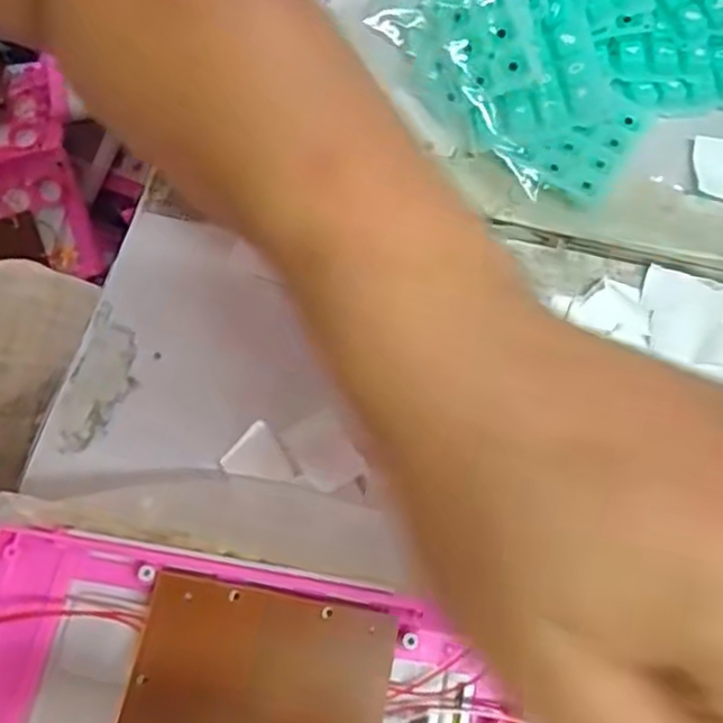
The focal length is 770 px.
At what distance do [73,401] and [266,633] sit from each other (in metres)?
0.119

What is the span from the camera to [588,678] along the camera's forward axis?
0.135 meters

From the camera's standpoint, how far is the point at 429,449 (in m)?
0.153

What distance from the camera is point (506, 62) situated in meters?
0.292

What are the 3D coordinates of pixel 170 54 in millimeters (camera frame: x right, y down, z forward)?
(-54, -87, 214)

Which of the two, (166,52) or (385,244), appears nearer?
(385,244)

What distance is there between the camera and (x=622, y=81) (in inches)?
12.57

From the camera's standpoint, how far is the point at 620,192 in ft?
1.011

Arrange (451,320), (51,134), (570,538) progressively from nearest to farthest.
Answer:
(570,538)
(451,320)
(51,134)

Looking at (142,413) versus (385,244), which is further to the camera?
(142,413)

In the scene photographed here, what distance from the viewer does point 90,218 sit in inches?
31.57

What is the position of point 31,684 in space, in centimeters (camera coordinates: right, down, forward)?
(-9.4, 9.1, 24.8)

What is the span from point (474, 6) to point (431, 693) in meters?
0.240

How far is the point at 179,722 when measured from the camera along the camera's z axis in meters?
0.237

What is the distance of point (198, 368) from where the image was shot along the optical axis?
307 mm

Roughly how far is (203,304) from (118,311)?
0.105ft

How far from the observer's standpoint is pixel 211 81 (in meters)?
0.205

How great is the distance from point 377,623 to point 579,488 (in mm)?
125

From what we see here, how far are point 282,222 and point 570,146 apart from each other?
0.171m

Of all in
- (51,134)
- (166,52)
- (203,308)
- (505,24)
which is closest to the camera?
(166,52)

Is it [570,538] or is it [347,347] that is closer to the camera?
[570,538]

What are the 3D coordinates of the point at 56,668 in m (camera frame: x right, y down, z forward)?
(-0.088, 0.088, 0.250)

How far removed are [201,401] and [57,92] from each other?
59.6 cm
